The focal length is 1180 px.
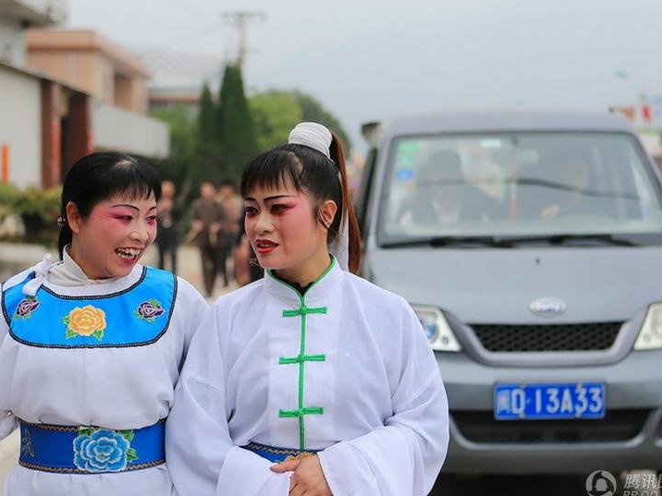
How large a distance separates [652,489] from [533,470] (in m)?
1.17

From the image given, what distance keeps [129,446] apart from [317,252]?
2.26 feet

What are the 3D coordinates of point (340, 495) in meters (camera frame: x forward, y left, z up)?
(2.80, -0.02, -0.59)

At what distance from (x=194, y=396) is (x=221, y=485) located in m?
0.24

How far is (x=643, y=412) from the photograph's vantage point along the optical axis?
220 inches

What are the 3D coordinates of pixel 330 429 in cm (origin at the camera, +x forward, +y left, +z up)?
(291, 0, -45)

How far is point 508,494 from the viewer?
6.61 m

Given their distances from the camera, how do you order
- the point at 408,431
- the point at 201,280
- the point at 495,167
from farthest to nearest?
the point at 201,280, the point at 495,167, the point at 408,431

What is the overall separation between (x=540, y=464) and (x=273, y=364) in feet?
9.49

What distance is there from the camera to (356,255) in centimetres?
330

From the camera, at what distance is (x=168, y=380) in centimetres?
303

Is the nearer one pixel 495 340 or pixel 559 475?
pixel 495 340

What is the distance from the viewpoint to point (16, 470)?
3.13 metres

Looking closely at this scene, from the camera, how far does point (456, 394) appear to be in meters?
5.49

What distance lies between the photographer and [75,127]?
92.0ft

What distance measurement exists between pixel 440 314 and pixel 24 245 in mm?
13281

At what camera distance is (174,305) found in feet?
10.4

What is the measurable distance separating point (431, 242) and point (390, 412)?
3391 mm

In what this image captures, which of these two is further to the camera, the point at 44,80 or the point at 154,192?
the point at 44,80

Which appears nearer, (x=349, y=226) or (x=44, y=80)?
(x=349, y=226)

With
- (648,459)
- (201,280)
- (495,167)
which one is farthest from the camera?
(201,280)

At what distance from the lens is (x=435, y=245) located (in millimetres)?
6297

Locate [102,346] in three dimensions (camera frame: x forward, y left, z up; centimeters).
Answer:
(300, 58, -25)
